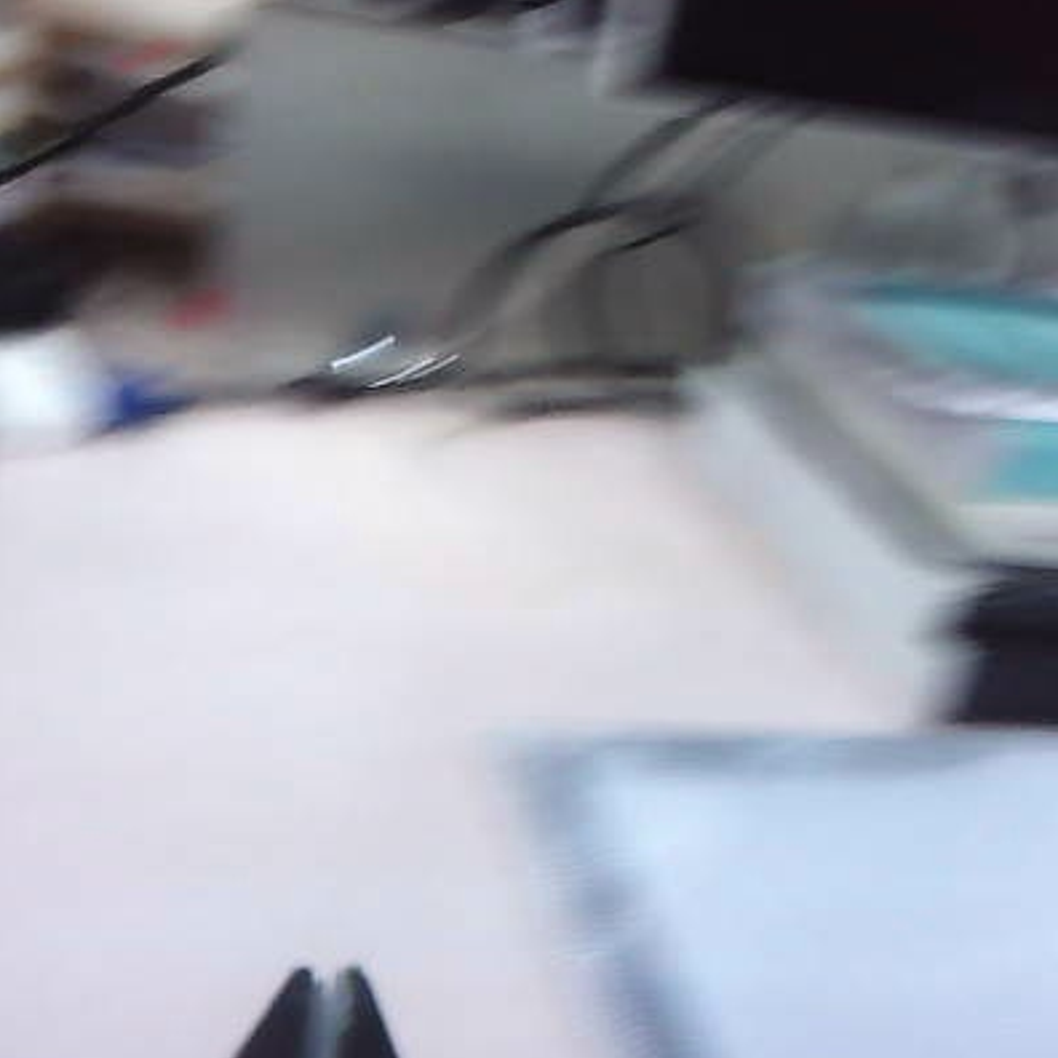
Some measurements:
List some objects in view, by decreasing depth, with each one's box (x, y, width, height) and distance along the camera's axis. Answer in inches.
black cable: [444, 200, 197, 137]; 22.9 in
black cable: [577, 96, 160, 112]; 22.0 in
black cable: [230, 358, 449, 45]; 21.7 in

